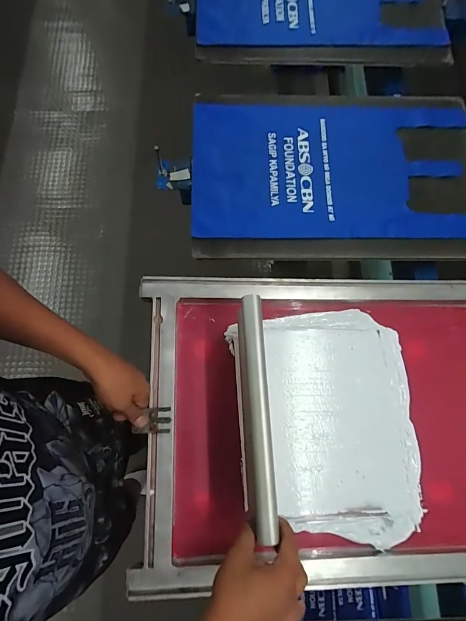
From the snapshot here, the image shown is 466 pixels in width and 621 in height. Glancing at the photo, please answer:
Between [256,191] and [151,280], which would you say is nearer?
[151,280]

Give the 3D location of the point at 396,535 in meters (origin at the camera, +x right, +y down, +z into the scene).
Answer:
(0.250, 0.346, 0.458)

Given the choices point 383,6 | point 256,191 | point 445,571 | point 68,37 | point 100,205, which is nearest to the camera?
point 445,571

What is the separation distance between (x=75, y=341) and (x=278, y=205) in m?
0.48

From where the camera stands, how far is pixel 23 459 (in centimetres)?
26.4

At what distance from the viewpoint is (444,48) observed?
893mm

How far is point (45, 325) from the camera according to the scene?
407 millimetres

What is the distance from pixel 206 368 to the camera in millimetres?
563

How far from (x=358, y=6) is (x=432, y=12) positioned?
0.18 meters

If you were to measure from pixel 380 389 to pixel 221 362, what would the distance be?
0.28 metres

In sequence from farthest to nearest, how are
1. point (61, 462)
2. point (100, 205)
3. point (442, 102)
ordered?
point (100, 205) > point (442, 102) > point (61, 462)

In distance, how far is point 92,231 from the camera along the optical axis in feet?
5.38

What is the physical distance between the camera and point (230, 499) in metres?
0.50

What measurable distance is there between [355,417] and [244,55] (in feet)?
2.75

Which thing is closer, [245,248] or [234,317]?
[234,317]

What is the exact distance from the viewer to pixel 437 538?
0.47 metres

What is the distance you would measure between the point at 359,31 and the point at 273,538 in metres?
1.14

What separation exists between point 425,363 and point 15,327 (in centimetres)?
63.1

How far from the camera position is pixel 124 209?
1.72 metres

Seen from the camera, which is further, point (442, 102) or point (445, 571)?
point (442, 102)

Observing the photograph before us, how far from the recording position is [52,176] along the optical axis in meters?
1.78

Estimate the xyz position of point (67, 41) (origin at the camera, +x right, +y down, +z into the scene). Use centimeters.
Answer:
(-91.3, -144.1, 206.5)

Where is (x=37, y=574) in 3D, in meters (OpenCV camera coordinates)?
(-0.169, 0.230, 0.254)
